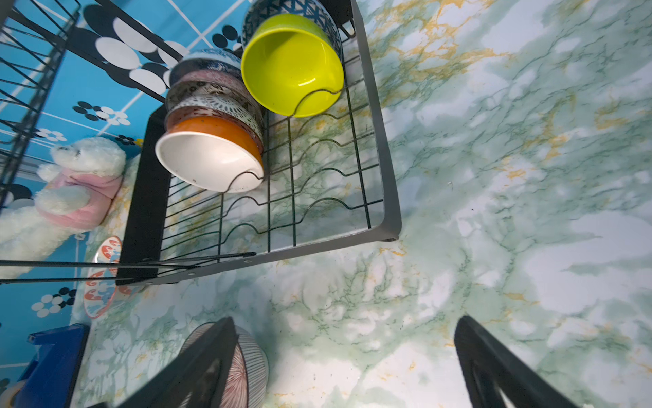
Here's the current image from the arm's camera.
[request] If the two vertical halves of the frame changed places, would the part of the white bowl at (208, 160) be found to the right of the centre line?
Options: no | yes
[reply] yes
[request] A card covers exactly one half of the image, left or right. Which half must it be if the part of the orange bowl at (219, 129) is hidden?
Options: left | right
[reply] left
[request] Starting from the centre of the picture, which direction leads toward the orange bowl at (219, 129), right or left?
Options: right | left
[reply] left
